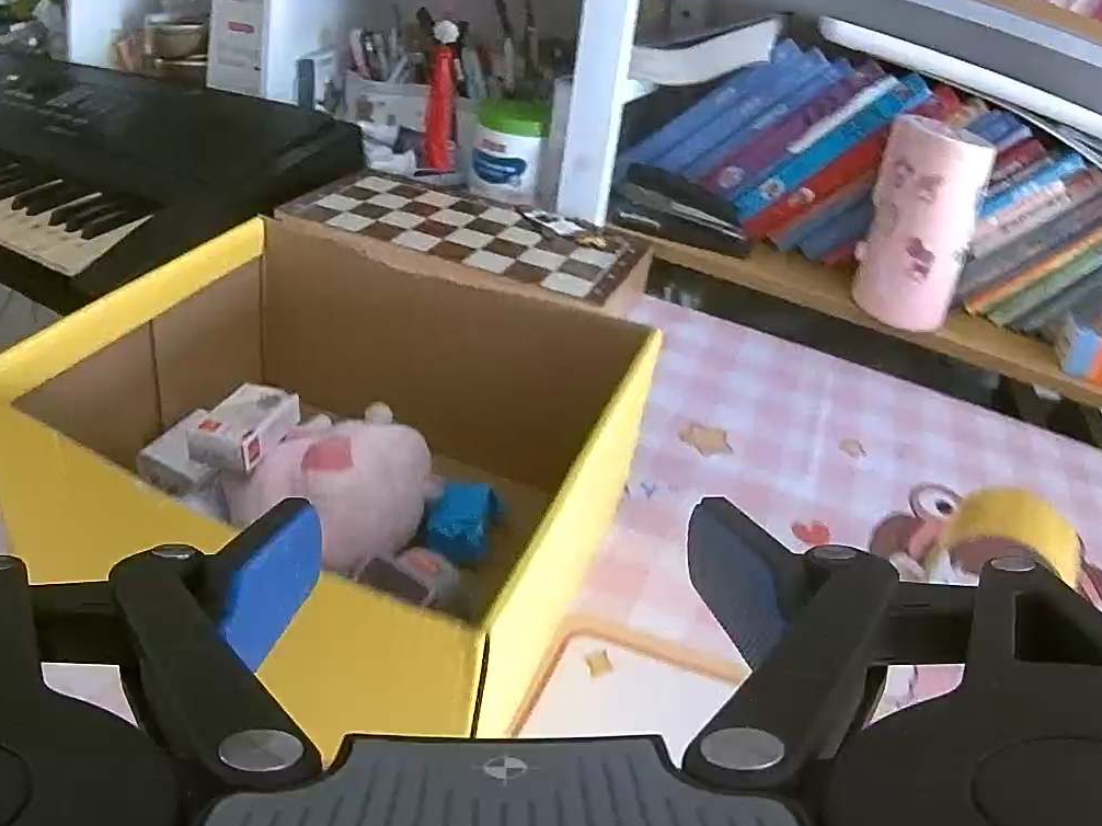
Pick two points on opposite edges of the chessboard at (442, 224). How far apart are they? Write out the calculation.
Real size ≈ 29.0 cm
Opposite edges: (315, 191), (643, 278)
Size in the image = √((643 − 315)² + (278 − 191)²) = 339 px
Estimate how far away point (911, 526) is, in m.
0.451
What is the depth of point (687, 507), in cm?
45.1
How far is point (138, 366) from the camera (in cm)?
38.1
